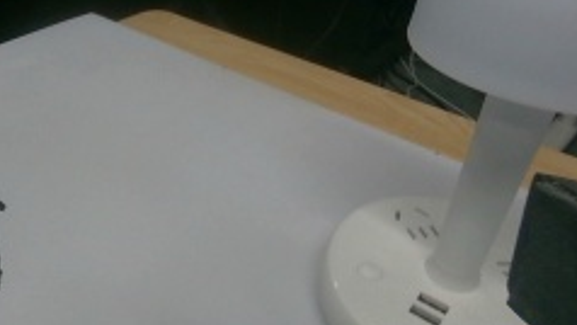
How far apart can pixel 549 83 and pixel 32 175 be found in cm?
29.8

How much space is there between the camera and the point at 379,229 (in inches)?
11.16

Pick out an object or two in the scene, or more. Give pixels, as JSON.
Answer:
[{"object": "lamp", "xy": [534, 115]}]

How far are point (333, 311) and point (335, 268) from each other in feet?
0.067

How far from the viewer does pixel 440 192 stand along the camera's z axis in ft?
1.193

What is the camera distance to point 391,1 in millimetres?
1685

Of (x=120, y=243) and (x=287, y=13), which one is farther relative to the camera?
(x=287, y=13)

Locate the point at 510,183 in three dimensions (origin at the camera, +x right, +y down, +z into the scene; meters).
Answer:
(0.084, 0.008, 0.220)

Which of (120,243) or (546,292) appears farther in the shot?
(120,243)

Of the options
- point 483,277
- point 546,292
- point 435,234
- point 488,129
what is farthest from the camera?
point 435,234

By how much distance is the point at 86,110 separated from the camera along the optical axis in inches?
15.83

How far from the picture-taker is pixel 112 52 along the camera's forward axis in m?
0.491

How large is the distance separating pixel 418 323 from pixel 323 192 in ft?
0.418

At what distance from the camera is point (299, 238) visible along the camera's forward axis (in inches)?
12.36

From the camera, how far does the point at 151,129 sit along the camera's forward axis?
1.280 feet

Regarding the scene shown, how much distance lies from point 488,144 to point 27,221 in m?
0.249

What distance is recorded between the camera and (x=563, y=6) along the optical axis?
15.7 centimetres

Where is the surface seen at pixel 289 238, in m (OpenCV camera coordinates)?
(0.000, 0.045, 0.313)
